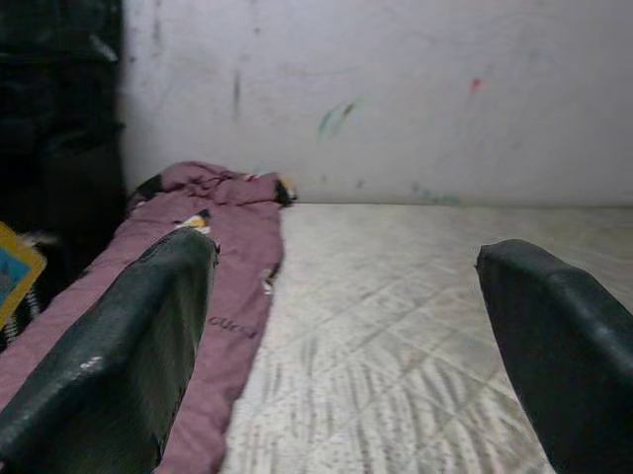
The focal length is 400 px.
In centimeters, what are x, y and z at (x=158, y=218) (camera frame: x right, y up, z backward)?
(-43.6, 3.8, -110.1)

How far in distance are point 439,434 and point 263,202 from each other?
0.830 meters

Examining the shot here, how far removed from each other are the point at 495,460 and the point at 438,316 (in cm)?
30.4

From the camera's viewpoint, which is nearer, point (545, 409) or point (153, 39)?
point (545, 409)

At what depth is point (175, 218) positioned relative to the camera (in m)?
1.093

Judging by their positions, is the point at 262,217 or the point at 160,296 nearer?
the point at 160,296

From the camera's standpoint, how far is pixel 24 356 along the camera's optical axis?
0.656 meters

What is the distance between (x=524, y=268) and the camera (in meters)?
0.082

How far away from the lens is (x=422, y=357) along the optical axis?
2.234ft

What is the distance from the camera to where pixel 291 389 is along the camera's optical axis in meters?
0.616

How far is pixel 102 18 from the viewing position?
1.132 meters

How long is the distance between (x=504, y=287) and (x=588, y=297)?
0.021 meters

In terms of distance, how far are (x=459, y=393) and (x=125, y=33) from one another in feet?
4.174

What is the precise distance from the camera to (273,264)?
92.3cm

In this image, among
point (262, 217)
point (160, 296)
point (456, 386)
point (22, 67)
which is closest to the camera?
point (160, 296)

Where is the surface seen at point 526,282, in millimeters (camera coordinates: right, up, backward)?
(42, -10, -80)

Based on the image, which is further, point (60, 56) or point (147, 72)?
point (147, 72)

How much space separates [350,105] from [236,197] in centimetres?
45.4

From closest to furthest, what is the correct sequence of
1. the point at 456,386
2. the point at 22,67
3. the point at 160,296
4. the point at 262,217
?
the point at 160,296 → the point at 456,386 → the point at 22,67 → the point at 262,217

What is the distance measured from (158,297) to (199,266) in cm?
1.8

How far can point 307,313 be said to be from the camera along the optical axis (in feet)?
2.603

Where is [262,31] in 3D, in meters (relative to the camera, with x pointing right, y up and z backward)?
(-0.161, 0.589, -1.173)

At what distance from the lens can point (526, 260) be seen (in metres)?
0.085
